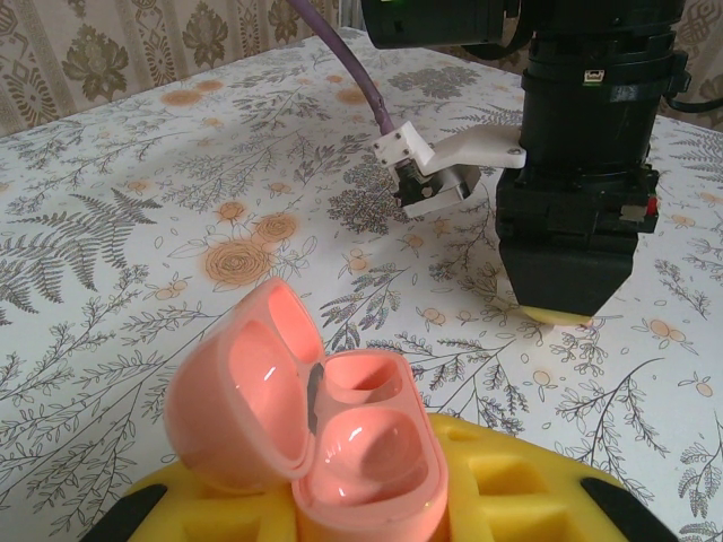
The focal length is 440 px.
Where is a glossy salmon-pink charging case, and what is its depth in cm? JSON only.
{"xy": [264, 412], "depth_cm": 6.9}
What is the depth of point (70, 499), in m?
0.177
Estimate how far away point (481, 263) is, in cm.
30.0
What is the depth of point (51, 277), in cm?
26.4
